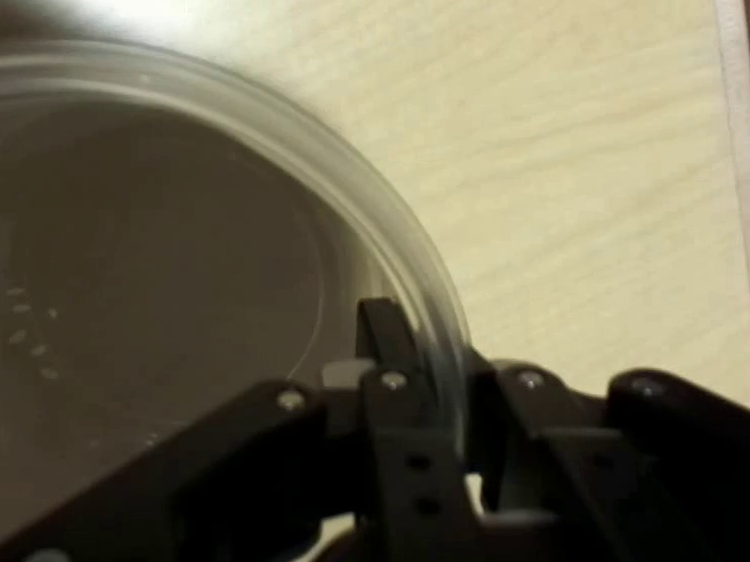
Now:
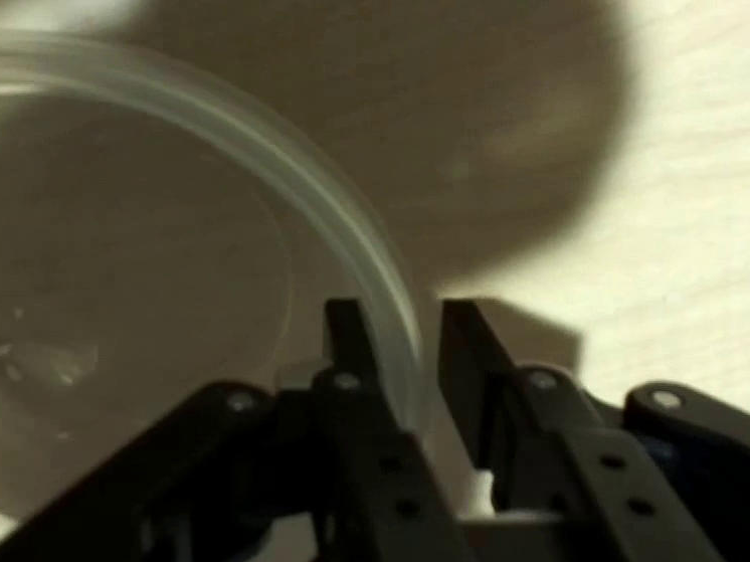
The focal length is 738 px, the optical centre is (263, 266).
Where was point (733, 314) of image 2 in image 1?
[556, 270]
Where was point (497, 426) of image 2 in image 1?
on the gripper
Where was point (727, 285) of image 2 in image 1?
[549, 248]
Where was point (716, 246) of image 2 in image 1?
[536, 221]
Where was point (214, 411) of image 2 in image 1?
on the gripper
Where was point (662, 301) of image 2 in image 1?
[506, 266]
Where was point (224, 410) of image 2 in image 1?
on the gripper
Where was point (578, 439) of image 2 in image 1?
on the gripper
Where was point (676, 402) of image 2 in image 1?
on the gripper
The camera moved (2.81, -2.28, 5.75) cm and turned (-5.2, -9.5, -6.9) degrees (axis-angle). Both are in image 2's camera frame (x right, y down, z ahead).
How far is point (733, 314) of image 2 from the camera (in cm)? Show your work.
Same point in image 1: (556, 270)
Lens distortion: small
Corrected for the turn = (556, 270) rotated by (5.2, 9.5, 6.9) degrees = (711, 246)
Shift in y = 246 - 314 = -68 px
Pixels from centre = 246 - 266 = -20 px
Depth = (focal length × move down - pixels from centre × move ahead) / shift = (738 × (-2.28) - (-20) × 5.75) / (-68) = (-1682.64 - (-115)) / (-68) = -1567.64 / (-68) = 23.1 cm
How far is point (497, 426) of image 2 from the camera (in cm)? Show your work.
Same point in image 1: it moves with the camera, so can't triangulate
Depth ≈ 13.0 cm
